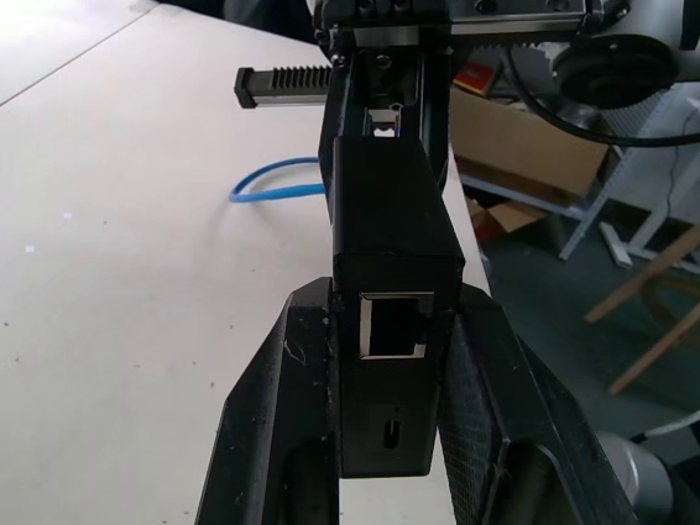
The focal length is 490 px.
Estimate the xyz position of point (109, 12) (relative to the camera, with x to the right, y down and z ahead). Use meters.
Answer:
(-0.294, -0.307, 0.575)

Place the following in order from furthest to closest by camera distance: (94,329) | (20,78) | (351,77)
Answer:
(20,78) > (94,329) > (351,77)

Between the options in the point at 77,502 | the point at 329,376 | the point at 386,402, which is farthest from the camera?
the point at 77,502

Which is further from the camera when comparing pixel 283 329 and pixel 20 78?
pixel 20 78

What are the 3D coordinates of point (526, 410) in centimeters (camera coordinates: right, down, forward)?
(2.2, 1.9, 6.3)

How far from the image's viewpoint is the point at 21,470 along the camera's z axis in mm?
183

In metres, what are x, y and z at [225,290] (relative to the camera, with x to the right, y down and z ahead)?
(-0.072, 0.016, 0.279)

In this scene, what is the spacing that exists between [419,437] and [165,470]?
0.15m

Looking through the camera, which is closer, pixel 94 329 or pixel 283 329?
pixel 283 329

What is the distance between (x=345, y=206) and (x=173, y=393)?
0.565 ft

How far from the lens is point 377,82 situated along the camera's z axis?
150 millimetres

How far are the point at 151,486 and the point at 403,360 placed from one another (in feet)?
0.52

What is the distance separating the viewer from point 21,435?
19.2 cm

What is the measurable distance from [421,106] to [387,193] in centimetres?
6.5

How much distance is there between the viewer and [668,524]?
13.69 inches

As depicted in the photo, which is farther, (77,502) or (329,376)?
(77,502)

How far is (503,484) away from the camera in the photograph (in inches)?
2.47

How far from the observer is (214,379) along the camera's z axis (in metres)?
0.23

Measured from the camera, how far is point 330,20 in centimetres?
13.5

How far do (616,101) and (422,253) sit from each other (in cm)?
25.8

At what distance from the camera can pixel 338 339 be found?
0.08m

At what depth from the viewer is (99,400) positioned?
0.692 ft

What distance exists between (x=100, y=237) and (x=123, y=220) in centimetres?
2.1
